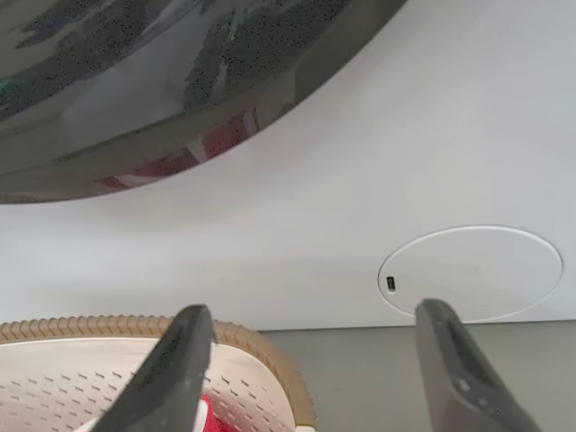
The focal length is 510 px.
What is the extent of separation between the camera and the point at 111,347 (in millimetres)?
271

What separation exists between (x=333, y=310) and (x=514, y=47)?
0.221 meters

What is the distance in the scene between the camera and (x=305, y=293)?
34.9 centimetres

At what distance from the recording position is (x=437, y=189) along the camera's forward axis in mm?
258

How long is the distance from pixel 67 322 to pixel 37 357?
37 mm

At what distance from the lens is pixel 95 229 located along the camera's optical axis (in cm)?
30.7

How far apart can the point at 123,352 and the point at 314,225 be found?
0.417ft

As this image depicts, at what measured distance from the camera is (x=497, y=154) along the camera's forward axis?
23.7 centimetres

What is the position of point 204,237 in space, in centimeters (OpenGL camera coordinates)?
(-5.1, -1.4, -30.9)

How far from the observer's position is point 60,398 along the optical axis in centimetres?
30.6

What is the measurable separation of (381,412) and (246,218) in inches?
6.77

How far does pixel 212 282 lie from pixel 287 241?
2.84 inches

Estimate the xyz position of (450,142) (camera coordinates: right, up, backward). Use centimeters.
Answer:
(7.5, 3.4, -23.5)

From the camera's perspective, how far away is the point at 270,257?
0.319 meters

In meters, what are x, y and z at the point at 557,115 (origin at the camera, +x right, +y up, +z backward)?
(0.116, 0.043, -0.217)

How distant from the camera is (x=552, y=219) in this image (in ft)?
0.876

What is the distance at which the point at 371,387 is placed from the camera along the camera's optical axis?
355mm
